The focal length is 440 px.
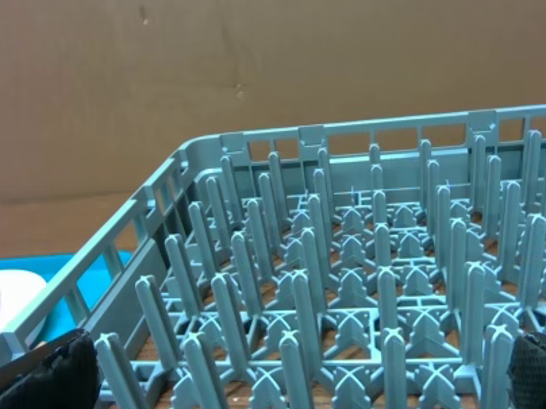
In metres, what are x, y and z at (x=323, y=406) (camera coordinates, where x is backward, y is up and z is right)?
(-0.286, -0.132, 0.034)

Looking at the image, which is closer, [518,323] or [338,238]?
[518,323]

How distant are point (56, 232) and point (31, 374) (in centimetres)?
58.5

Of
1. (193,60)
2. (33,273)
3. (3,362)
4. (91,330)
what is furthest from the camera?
(193,60)

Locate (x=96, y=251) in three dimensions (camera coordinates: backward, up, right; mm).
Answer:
(-334, -35, -129)

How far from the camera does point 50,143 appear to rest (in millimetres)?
661

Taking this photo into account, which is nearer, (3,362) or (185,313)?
(3,362)

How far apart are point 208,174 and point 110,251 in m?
0.189

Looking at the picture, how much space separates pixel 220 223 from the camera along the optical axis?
484 millimetres

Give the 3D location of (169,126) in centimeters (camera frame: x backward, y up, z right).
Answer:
(-62.2, 11.0, -14.3)

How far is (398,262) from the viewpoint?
1.297 feet

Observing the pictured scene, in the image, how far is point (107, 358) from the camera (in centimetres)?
25.1

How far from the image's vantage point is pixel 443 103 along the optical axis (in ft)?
1.815

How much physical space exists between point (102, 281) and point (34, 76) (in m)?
0.333

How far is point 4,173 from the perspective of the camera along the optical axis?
2.282ft

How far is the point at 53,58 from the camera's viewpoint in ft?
1.978

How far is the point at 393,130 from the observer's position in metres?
0.539

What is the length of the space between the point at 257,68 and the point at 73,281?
1.204 feet

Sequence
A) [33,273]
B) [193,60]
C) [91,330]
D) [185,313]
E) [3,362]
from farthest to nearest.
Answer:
[193,60] → [33,273] → [185,313] → [91,330] → [3,362]

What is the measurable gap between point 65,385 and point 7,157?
703 mm

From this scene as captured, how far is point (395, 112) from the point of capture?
568 millimetres

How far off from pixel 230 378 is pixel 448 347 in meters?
0.152
